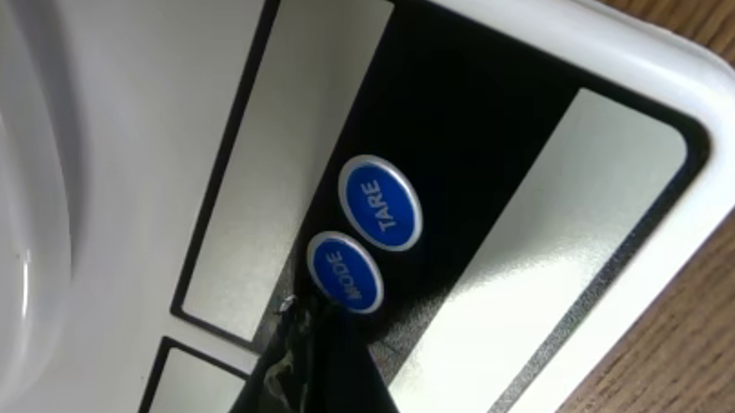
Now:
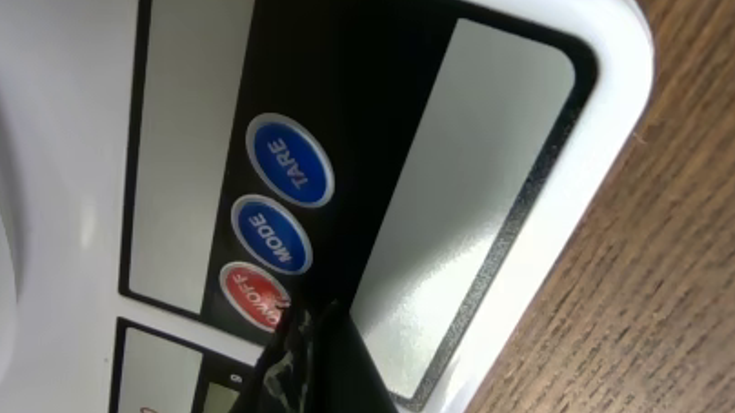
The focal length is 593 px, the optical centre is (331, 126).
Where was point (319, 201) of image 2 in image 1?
[402, 245]
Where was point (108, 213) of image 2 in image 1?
[176, 232]
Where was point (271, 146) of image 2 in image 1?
[365, 187]
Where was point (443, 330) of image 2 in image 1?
[505, 383]
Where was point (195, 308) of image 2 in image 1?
[248, 335]
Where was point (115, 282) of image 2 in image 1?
[168, 301]
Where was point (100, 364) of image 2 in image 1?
[135, 380]
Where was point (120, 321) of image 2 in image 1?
[166, 340]
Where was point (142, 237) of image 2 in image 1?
[208, 259]
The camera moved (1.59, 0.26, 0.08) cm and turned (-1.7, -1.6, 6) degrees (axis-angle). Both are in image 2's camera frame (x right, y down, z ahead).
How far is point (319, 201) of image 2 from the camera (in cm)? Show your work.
In image 1: (402, 245)
Lens distortion: small
Corrected for the turn = (402, 245) rotated by (1.7, 1.6, -6) degrees = (430, 218)
Parallax in x = 430 - 319 = 111 px
Pixels from centre = 430 - 331 = 99 px
Depth = (focal length × move right - pixels from centre × move ahead) / parallax = (593 × 1.59 - 99 × 0.08) / 111 = (942.87 - 7.92) / 111 = 934.95 / 111 = 8.4 cm
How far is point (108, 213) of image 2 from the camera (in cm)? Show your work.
In image 1: (176, 232)
Lens distortion: small
Corrected for the turn = (176, 232) rotated by (1.7, 1.6, -6) degrees = (205, 228)
Parallax in x = 205 - 108 = 97 px
Pixels from centre = 205 - 331 = -126 px
Depth = (focal length × move right - pixels from centre × move ahead) / parallax = (593 × 1.59 - (-126) × 0.08) / 97 = (942.87 - (-10.08)) / 97 = 952.95 / 97 = 9.8 cm
